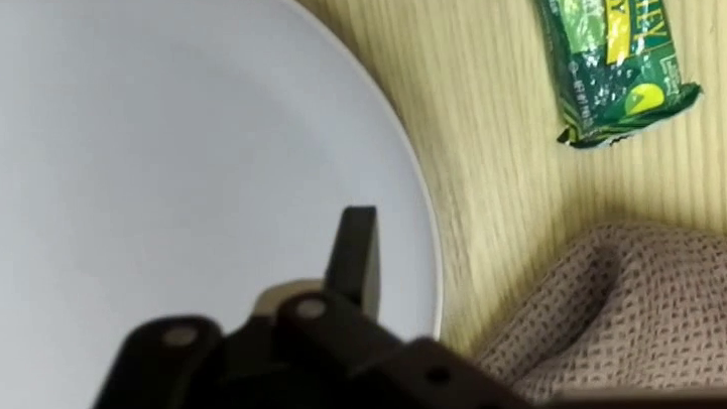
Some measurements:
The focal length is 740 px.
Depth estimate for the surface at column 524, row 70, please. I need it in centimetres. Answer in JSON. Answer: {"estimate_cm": 26.7}
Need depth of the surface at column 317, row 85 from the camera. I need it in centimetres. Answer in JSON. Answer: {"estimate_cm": 26.2}
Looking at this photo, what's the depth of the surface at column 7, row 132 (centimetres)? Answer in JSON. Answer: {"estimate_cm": 27.2}
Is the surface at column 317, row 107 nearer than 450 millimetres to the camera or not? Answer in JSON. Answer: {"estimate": true}
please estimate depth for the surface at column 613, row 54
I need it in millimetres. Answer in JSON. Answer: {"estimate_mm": 242}
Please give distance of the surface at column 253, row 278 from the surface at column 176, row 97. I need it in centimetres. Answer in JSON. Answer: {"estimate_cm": 7.3}
